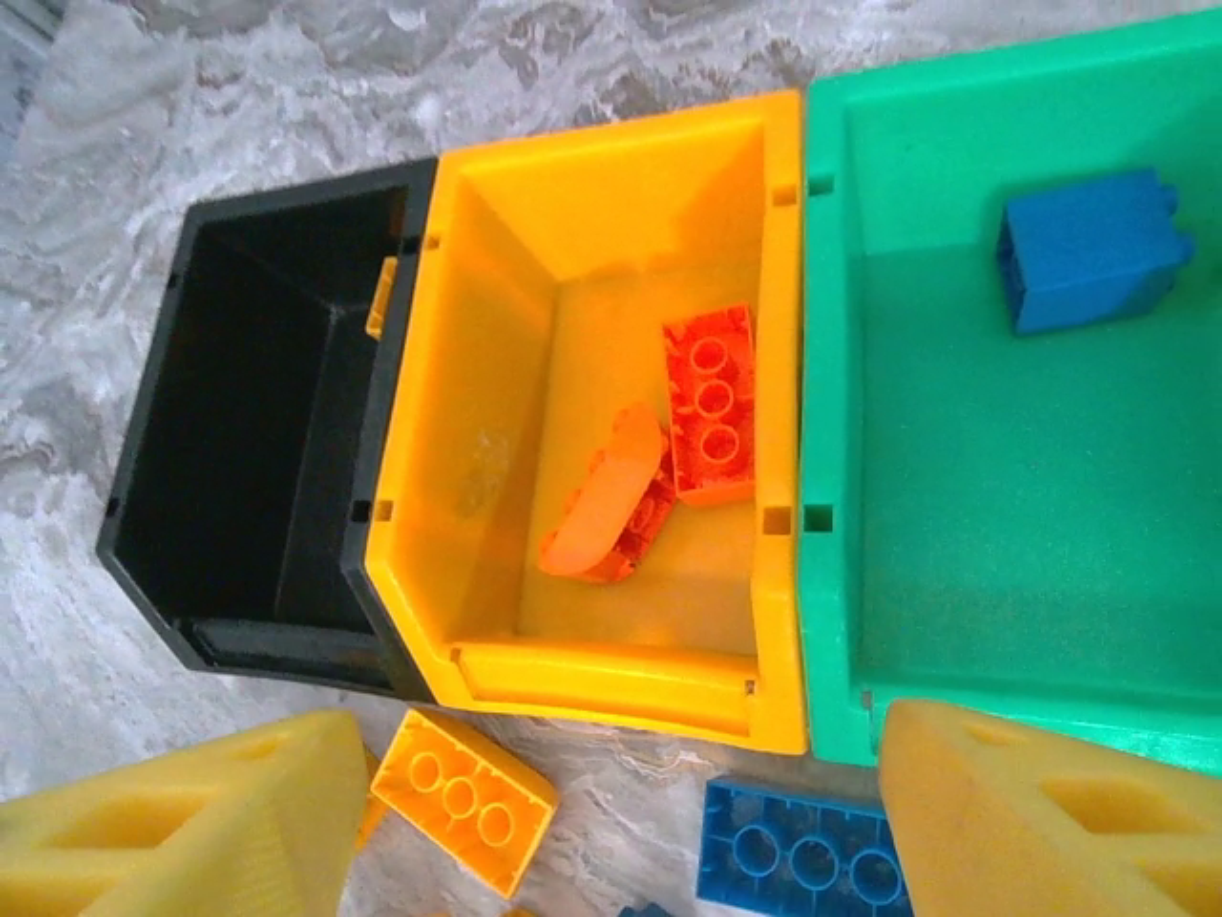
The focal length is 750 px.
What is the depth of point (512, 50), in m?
0.36
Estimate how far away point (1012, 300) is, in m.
0.23
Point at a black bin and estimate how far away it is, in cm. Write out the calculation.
Location: (249, 421)
Opposite edges: (248, 675), (275, 189)
Span in the image = √((275 - 248)² + (675 - 189)²) = 487 px
Actual span ≈ 18.5 cm
Distance from the camera = focal length × actual span / span in the image = 750 × 18.5 / 487 = 28.5 cm
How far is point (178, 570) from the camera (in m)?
0.28
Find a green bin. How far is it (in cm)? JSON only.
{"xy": [955, 478], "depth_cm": 23.4}
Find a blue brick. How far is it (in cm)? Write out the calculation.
Location: (1089, 249)
Opposite edges: (1080, 182), (1110, 317)
Span in the image = √((1110 - 1080)² + (317 - 182)²) = 138 px
Actual span ≈ 4.1 cm
Distance from the camera = focal length × actual span / span in the image = 750 × 4.1 / 138 = 22.3 cm
